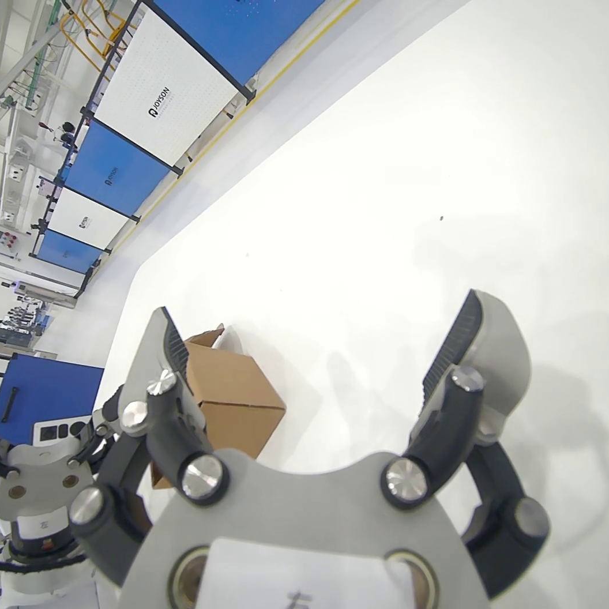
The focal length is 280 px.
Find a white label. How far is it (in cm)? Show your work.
Location: (243, 576)
Endpoints: (203, 573), (410, 573)
Size in pixels = 410 - 203 = 207 px
Real size ~ 3.5 cm
Distance = focal length * real size / size in pixels = 280 * 3.5 / 207 = 4.7 cm
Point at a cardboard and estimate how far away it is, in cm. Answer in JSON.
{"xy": [240, 405], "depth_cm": 20.5}
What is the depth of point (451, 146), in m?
0.230
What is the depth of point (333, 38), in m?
2.118
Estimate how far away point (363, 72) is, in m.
1.619
